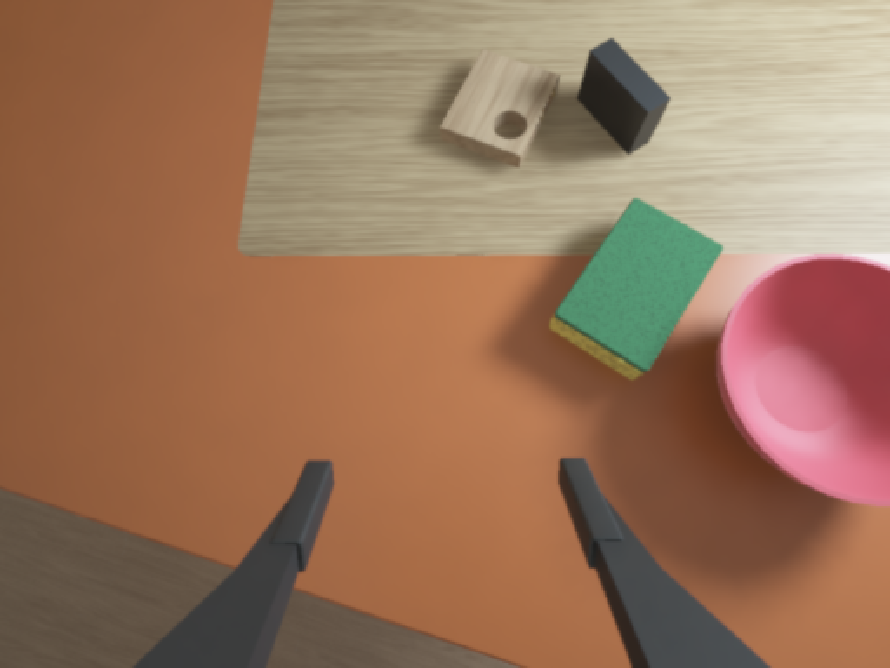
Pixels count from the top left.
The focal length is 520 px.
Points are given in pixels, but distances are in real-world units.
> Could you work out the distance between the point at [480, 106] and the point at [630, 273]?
~178mm.
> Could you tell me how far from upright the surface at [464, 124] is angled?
~89°.
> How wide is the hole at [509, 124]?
~27mm.
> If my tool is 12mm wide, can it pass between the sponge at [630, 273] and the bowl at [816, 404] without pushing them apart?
Yes.
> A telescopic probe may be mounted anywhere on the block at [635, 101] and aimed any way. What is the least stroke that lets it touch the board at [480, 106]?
~18mm.
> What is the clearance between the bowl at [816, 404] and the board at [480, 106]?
~181mm.
